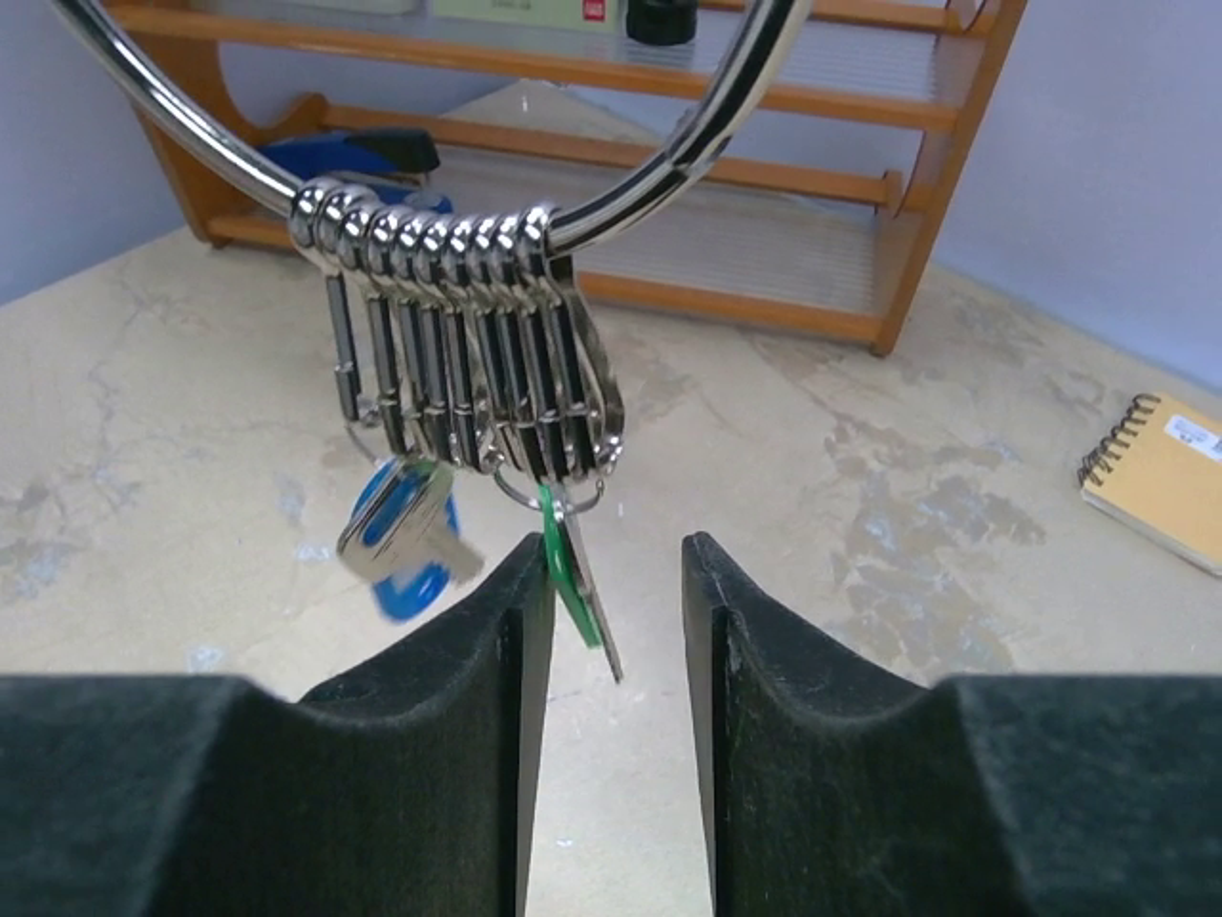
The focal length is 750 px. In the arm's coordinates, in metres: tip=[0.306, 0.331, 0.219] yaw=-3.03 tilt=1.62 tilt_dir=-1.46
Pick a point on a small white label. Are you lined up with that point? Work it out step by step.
Small white label: pixel (1180, 428)
Where the gripper would land if lowered straight down: (618, 548)
Gap right in the image ≈ 0.331 m
Gap up in the image ≈ 0.221 m
Image right, in the arm's axes = (cos(yaw), sin(yaw)) = (cos(-3.03), sin(-3.03)) = (-0.994, -0.111)
Image up, in the arm's axes = (-sin(yaw), cos(yaw)) = (0.111, -0.994)
Move = gap right · image right + gap up · image up = 0.331 · (-0.994, -0.111) + 0.221 · (0.111, -0.994) = (-0.304, -0.256) m
New position = tip + move = (0.306, 0.331) + (-0.304, -0.256) = (0.002, 0.075) m
Distance to move = √((-0.304)² + (-0.256)²) = 0.397 m
Lined up (within 0.02 m)? 0.397 ≥ 0.02, so no
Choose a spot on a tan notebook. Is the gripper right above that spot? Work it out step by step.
Tan notebook: pixel (1152, 476)
Where the gripper would land if lowered straight down: (618, 548)
Gap right in the image ≈ 0.298 m
Gap up in the image ≈ 0.186 m
Image right, in the arm's axes = (cos(yaw), sin(yaw)) = (cos(-3.03), sin(-3.03)) = (-0.994, -0.111)
Image up, in the arm's axes = (-sin(yaw), cos(yaw)) = (0.111, -0.994)
Move = gap right · image right + gap up · image up = 0.298 · (-0.994, -0.111) + 0.186 · (0.111, -0.994) = (-0.276, -0.218) m
New position = tip + move = (0.306, 0.331) + (-0.276, -0.218) = (0.030, 0.113) m
Distance to move = √((-0.276)² + (-0.218)²) = 0.352 m
Lined up (within 0.02 m)? 0.352 ≥ 0.02, so no
